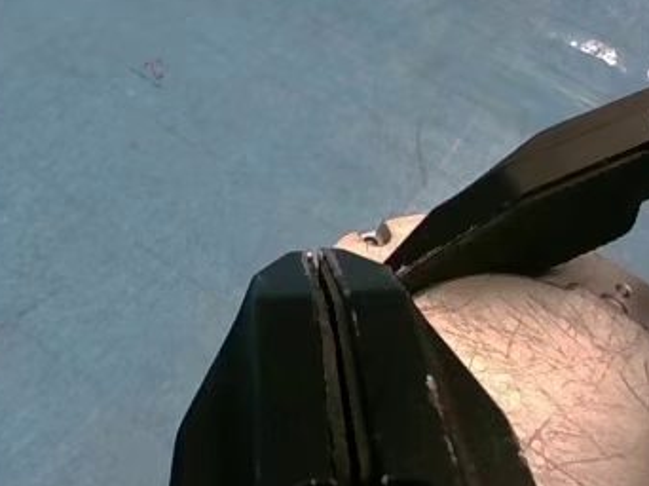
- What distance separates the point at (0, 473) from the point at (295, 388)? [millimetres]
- The direct distance between the point at (0, 473) and the point at (295, 388) works out to 90mm.
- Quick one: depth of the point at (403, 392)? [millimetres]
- The camera's distance to the point at (403, 392) comes out to 72mm.
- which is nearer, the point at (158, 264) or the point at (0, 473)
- Of the two, the point at (158, 264) and the point at (0, 473), the one nearest the camera is the point at (0, 473).
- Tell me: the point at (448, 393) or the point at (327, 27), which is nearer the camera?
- Between the point at (448, 393) and the point at (327, 27), the one more in the foreground is the point at (448, 393).
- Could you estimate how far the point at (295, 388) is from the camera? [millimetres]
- The scene depth at the point at (295, 388) is 71mm.
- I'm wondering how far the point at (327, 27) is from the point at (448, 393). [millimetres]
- The straight-line distance between the point at (448, 393) and the point at (327, 27) is 184mm.
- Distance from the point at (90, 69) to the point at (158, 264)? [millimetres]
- The real-world distance between the point at (158, 264) and the point at (90, 69) is approximately 68mm.
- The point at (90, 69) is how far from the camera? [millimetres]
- The z-distance from the camera to the point at (90, 69) is 201mm.
